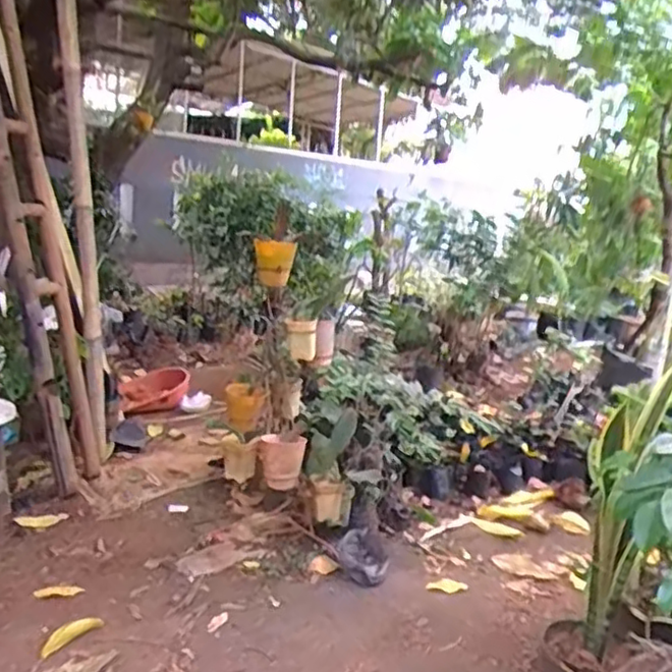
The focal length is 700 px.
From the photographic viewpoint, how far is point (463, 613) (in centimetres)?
161.4

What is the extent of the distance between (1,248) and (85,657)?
1.520 m

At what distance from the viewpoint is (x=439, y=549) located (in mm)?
1910

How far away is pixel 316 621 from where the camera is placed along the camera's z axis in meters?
1.544

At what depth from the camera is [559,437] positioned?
2.676 m

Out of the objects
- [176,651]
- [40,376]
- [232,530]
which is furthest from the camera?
[40,376]

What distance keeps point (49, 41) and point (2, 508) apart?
1.360 m

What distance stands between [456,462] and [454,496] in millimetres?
150

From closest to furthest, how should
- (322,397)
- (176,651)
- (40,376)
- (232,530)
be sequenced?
(176,651), (232,530), (40,376), (322,397)

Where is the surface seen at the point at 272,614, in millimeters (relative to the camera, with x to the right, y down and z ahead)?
(-145, 635, 1586)

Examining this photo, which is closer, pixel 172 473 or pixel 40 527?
pixel 40 527

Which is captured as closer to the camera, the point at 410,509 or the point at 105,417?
the point at 410,509

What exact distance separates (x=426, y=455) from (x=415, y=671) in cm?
92.4

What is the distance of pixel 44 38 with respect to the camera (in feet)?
6.450

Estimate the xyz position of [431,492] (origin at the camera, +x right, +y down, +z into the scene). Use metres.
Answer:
(0.299, 0.491, 2.183)

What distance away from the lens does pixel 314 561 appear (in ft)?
5.782

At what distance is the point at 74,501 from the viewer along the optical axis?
213.1 cm

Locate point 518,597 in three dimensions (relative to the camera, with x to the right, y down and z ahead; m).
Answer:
(0.461, 0.659, 1.753)

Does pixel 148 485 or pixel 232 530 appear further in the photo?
pixel 148 485

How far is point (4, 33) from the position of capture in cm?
198.5

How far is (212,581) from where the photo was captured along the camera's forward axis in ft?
5.565

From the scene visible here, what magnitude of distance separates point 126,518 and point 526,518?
1.224 m

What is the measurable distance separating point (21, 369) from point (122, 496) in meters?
0.546
